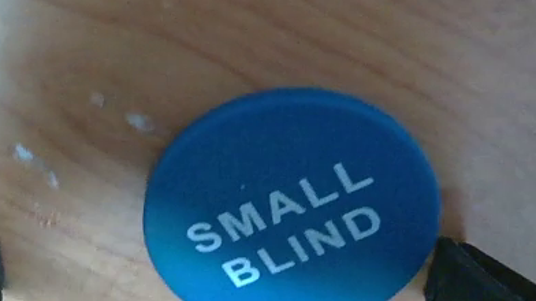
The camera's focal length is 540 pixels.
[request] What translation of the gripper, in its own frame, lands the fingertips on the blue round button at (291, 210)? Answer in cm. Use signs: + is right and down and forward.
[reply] (1.2, -1.6, -0.3)
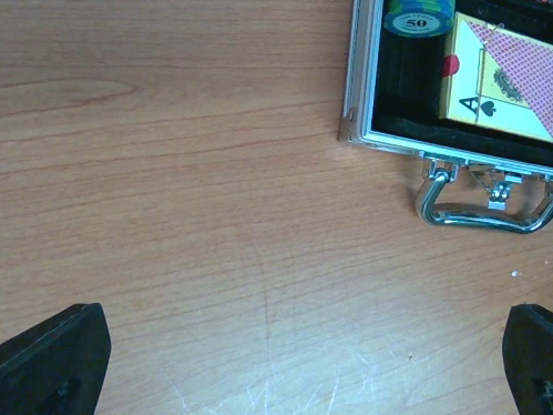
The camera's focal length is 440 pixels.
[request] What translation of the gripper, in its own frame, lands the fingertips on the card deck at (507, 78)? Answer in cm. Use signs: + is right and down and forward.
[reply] (12.3, -1.4, 19.4)
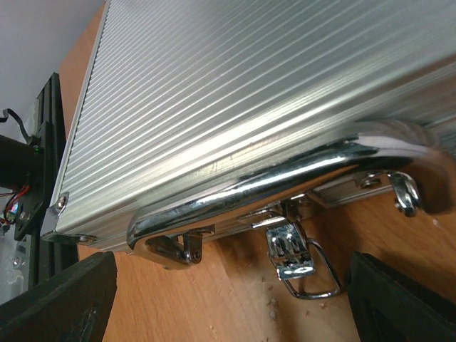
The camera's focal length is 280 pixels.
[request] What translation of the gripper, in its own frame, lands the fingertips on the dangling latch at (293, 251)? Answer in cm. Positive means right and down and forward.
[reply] (2.1, -0.7, 0.1)
